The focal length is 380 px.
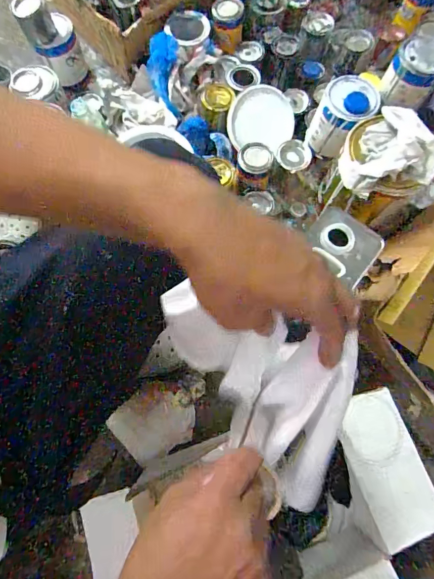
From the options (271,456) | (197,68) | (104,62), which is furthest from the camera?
(104,62)

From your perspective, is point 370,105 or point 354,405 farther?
point 370,105

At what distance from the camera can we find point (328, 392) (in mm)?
340

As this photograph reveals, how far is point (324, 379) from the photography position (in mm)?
336

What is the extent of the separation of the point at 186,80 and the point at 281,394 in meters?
0.73

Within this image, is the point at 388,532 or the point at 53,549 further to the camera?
the point at 388,532

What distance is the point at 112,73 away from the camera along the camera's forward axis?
3.150ft

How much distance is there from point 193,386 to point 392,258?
0.45 meters

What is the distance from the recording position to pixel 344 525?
654 millimetres

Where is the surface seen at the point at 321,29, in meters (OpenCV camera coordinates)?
(0.250, -0.626, 0.882)

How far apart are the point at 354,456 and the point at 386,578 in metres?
0.15

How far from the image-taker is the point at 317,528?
2.186 feet

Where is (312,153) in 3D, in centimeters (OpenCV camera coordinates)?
(20.5, -29.4, 80.5)

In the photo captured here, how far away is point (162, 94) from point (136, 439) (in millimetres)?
748

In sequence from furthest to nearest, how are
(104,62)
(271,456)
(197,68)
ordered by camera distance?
(104,62) > (197,68) > (271,456)

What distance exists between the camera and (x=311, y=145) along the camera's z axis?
31.45 inches

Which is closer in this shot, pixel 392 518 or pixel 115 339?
pixel 115 339

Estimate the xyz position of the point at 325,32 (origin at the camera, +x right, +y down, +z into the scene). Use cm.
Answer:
(26.2, -62.2, 88.5)

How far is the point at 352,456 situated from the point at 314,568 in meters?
0.18

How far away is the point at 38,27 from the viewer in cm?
81.0

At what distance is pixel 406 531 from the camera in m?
0.57

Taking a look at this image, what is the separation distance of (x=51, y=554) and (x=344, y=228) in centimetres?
56.8

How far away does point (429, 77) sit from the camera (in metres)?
0.75
